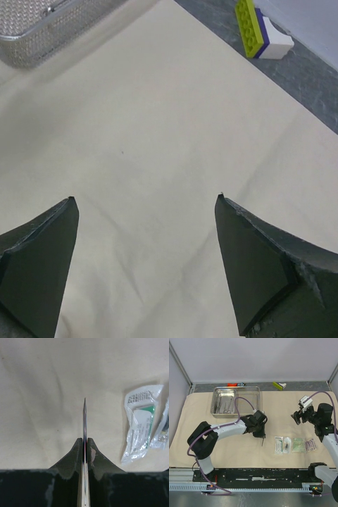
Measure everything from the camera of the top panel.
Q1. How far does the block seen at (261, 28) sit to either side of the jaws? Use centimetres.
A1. right: 16.0 cm

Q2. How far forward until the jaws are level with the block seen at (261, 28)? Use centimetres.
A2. 34.2 cm

